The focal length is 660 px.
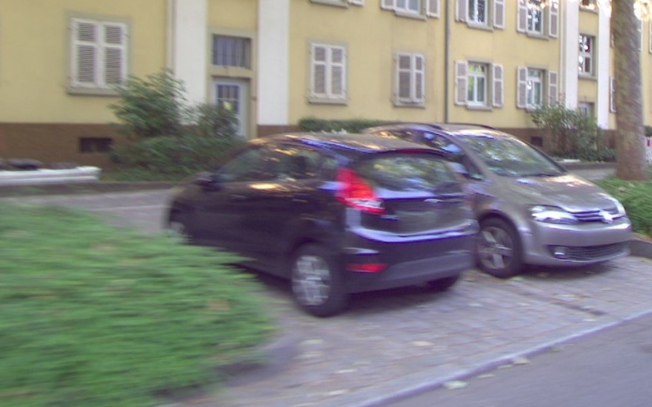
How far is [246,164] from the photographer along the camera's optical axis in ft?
21.9

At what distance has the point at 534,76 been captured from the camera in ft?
85.3

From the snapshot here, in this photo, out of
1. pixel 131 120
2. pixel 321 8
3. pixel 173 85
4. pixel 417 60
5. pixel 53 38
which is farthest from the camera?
pixel 417 60

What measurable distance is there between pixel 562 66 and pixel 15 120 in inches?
807

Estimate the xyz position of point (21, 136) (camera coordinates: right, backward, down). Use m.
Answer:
(-6.87, -15.74, -1.50)

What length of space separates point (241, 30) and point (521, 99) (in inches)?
481

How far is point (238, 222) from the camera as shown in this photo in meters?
6.44

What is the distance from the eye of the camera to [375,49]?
69.3ft

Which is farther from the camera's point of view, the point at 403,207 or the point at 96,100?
the point at 96,100

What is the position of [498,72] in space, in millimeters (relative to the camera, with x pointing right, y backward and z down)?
(6588, -24487, -4800)

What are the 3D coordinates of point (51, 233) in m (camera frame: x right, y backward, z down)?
(-1.92, -4.95, 0.19)

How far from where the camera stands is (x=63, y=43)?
52.6 feet

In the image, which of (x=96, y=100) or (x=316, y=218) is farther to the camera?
(x=96, y=100)

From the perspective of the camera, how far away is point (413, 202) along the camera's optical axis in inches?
211

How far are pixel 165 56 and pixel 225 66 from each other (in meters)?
1.63

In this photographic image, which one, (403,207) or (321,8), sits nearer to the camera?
(403,207)

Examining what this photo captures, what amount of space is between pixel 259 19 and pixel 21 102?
640cm

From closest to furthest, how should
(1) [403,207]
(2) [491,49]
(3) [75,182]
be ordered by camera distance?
(1) [403,207] → (3) [75,182] → (2) [491,49]

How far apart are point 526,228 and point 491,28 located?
19.1 metres

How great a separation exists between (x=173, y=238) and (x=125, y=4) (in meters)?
11.0

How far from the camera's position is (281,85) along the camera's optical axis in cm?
1923

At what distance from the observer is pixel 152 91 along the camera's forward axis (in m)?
17.3

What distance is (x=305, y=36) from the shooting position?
19.6 m
